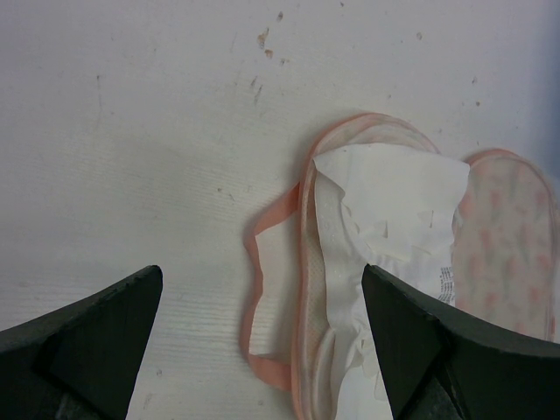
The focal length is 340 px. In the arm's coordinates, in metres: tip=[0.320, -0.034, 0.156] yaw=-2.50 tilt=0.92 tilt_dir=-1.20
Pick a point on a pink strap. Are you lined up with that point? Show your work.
Pink strap: pixel (275, 372)
Going straight down, the gripper lands at: (214, 246)
Offset right in the picture: about 0.052 m
Offset up in the picture: about -0.110 m
Picture right, in the arm's axes = (cos(yaw), sin(yaw)) = (cos(-2.50), sin(-2.50)) = (-0.801, -0.598)
Picture up, in the arm's axes = (-sin(yaw), cos(yaw)) = (0.598, -0.801)
Move = offset right * picture right + offset up * picture up = 0.052 * (-0.801, -0.598) + (-0.110) * (0.598, -0.801) = (-0.107, 0.057) m
New position = tip + move = (0.320, -0.034) + (-0.107, 0.057) = (0.213, 0.023) m
Distance to move = sqrt((-0.107)^2 + 0.057^2) = 0.121 m
Lined up (within 0.02 m)? 0.121 >= 0.02, so no
